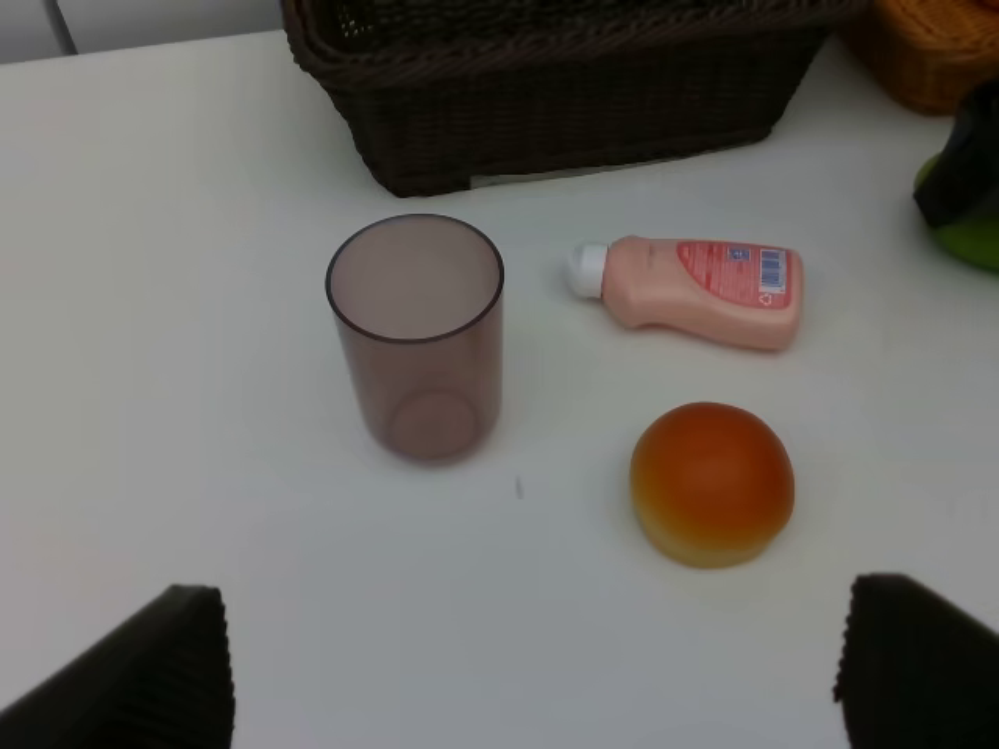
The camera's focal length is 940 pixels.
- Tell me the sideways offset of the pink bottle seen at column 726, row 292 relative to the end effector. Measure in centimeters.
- Just about 10.2 centimeters to the right.
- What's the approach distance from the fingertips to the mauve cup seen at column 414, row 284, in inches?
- 10.7 inches in the pointing direction.
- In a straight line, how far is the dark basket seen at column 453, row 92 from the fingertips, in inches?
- It's 15.0 inches.
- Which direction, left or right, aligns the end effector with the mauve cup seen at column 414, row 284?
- Left for the mauve cup seen at column 414, row 284.
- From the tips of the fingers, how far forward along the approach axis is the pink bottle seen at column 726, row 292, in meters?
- Looks like 0.326 meters.
